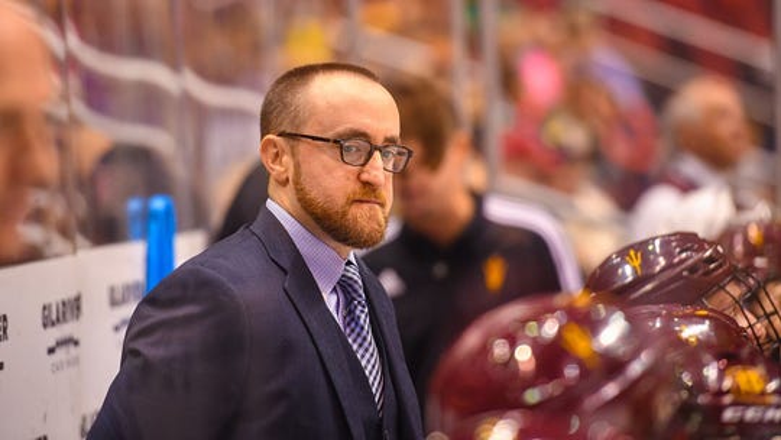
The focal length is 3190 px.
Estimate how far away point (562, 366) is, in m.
4.559
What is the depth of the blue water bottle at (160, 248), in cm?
825.8
